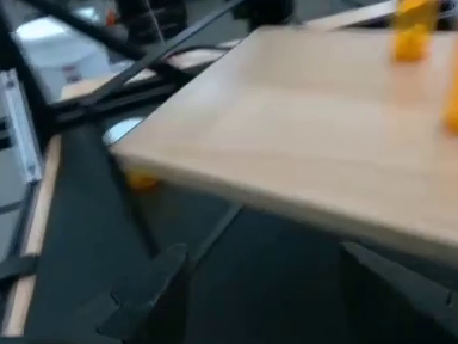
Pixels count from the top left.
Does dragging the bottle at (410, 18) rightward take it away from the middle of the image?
yes
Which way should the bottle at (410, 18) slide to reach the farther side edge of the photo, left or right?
left
